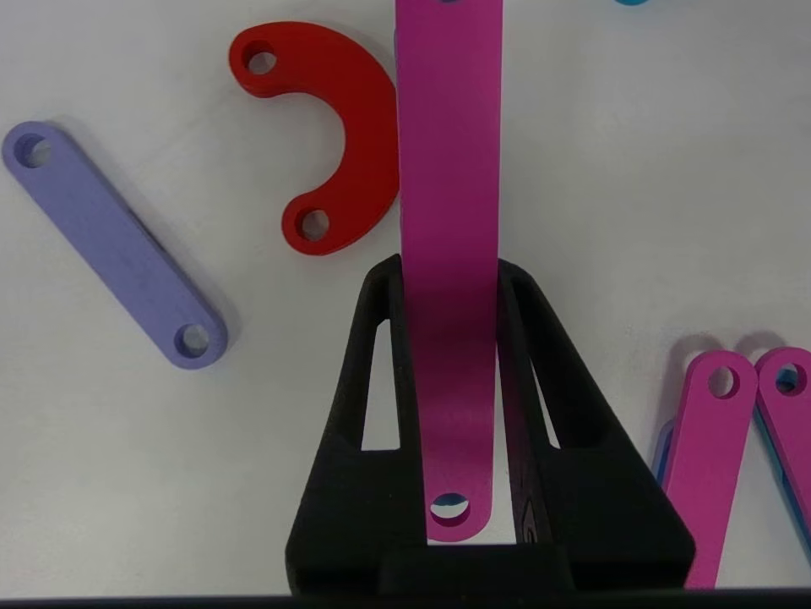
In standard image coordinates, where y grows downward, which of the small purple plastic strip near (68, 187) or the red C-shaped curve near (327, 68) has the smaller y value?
the red C-shaped curve
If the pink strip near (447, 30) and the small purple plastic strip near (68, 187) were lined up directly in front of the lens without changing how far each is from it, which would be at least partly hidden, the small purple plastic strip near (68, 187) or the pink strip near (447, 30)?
the small purple plastic strip
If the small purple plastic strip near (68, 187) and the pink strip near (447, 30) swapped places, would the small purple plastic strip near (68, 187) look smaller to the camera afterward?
no
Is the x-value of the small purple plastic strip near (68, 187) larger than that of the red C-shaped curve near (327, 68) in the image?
no
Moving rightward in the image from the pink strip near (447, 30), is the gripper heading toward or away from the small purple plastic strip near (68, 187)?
away from
